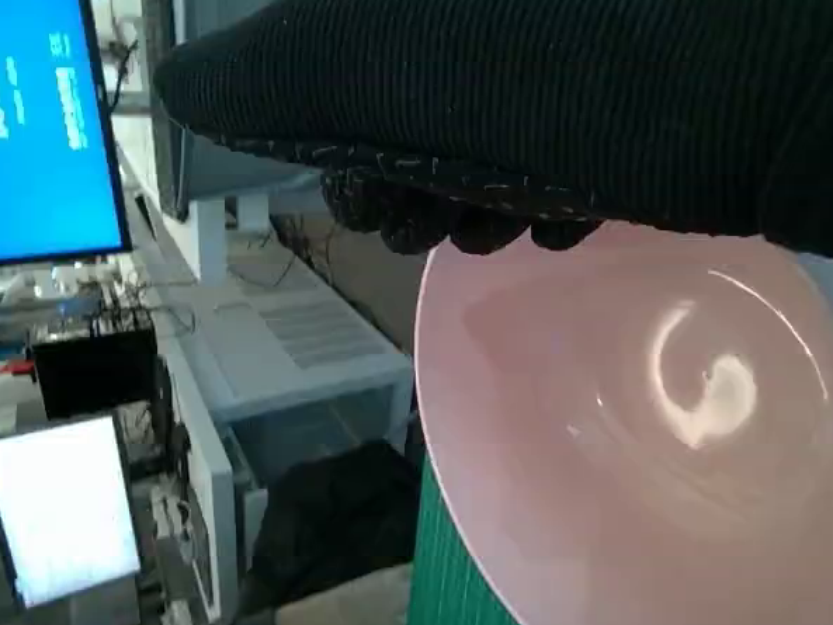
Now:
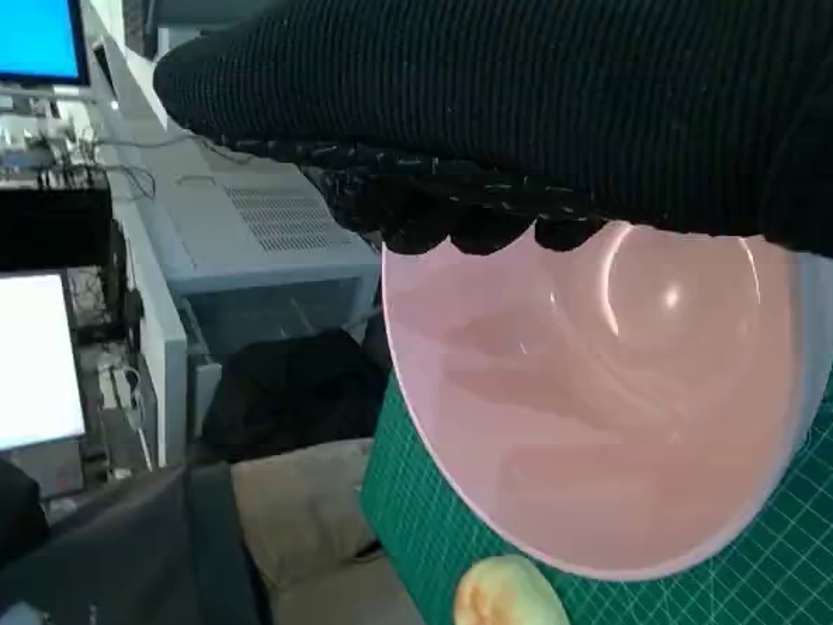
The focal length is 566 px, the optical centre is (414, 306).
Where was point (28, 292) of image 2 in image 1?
[83, 436]
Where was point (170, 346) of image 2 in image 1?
[216, 478]
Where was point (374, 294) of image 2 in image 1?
[410, 394]
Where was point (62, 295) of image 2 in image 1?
[114, 435]
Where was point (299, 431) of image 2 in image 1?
[348, 554]
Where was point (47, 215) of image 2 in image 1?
[98, 360]
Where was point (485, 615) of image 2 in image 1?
out of view
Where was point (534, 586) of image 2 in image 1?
out of view
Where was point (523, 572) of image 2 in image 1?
out of view
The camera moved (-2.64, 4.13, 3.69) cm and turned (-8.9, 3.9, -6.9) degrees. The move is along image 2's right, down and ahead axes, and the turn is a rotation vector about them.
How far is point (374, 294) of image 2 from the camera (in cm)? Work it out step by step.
Same point in image 1: (410, 394)
Lens distortion: small
Without the rotation = (410, 394) rotated by (8.9, -3.9, 6.9) degrees = (366, 302)
Shift in x = 366 − 374 = -8 px, too small to triangulate
Estimated depth ≈ 190.8 cm
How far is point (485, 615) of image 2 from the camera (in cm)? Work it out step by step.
Same point in image 1: out of view, so can't triangulate
Estimated depth ≈ 31.3 cm
